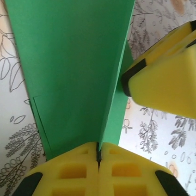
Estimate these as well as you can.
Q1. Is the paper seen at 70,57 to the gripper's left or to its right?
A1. The paper seen at 70,57? left.

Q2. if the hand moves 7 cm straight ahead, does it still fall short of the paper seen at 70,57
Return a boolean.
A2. false

